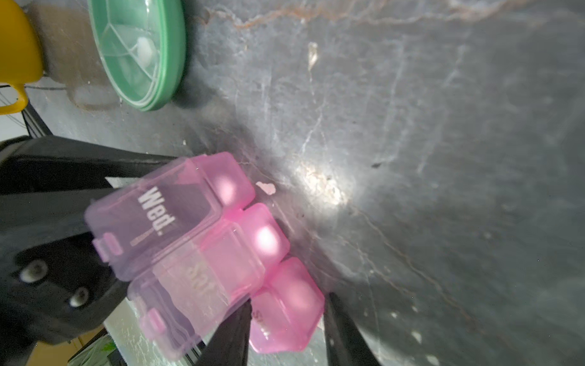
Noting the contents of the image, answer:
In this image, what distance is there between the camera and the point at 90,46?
0.16 meters

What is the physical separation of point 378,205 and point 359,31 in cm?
5.1

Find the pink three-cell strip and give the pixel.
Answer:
[217,242]

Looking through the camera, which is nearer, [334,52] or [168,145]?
[334,52]

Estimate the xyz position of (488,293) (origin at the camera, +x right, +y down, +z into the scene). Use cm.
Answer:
(5.7, 3.0, 6.4)

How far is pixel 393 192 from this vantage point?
0.230ft

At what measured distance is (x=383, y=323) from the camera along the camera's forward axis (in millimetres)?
86

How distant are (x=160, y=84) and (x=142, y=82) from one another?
2.7 centimetres

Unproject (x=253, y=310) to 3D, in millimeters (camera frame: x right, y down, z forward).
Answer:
(-17, 51, 92)

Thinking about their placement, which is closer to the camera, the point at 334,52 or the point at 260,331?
the point at 334,52

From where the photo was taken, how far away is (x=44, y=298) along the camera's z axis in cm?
8.0

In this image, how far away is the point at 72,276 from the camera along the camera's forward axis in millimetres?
85

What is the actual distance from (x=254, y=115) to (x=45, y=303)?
0.11m

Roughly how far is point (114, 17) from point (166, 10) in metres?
0.05

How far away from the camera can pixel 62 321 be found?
0.09 metres

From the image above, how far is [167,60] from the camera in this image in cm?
9.1

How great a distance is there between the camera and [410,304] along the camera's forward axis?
0.08 m

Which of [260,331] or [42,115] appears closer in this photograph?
[260,331]
